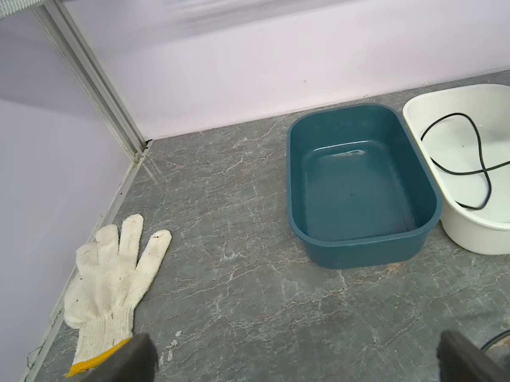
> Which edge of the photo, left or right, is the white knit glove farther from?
right
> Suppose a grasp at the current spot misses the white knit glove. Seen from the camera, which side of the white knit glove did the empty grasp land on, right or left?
right
